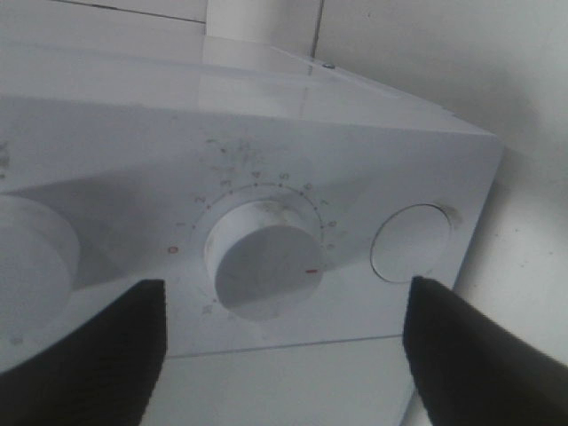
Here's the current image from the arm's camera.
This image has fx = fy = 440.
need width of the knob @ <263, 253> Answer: 0.035 m
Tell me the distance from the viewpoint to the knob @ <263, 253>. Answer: 0.140 m
